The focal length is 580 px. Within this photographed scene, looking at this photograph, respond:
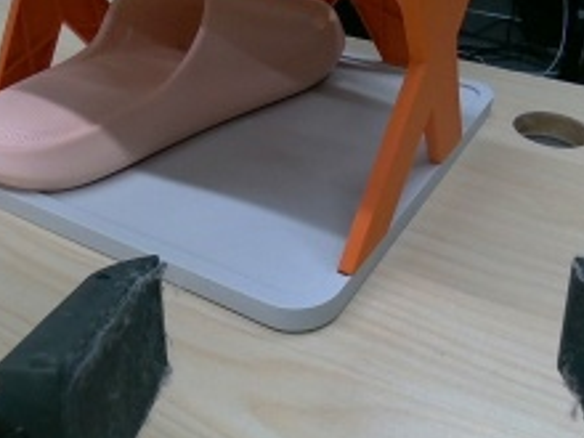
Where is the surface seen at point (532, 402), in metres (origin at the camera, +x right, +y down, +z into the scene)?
(0.087, 0.067, 0.203)

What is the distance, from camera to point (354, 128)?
0.352 m

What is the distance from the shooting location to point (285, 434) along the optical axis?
0.636 ft

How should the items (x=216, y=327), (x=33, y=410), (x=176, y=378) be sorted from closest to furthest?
(x=33, y=410) < (x=176, y=378) < (x=216, y=327)

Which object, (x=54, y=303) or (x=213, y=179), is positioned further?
(x=213, y=179)

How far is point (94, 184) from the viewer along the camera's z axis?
0.997 feet

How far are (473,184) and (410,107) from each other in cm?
10.7

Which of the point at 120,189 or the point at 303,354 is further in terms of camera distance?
the point at 120,189

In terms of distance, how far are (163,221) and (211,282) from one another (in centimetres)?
5.0

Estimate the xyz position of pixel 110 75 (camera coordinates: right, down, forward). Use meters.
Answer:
(-0.104, -0.082, 0.340)

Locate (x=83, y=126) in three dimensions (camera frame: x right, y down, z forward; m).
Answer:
(-0.104, -0.046, 0.294)

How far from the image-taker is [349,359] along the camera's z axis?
220 millimetres

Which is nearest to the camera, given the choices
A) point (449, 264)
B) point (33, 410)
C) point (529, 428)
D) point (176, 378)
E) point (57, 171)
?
point (33, 410)

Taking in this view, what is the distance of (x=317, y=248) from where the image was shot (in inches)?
10.12

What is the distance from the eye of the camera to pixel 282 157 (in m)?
0.324

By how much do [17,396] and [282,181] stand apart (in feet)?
0.799

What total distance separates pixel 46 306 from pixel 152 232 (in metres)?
0.056

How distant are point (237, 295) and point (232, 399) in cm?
4.5

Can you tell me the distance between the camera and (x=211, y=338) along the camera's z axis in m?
0.229

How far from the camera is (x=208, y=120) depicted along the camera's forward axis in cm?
34.3

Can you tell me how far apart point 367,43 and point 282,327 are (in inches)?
12.54

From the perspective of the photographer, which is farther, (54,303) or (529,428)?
(54,303)

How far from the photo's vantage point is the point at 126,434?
0.080 metres
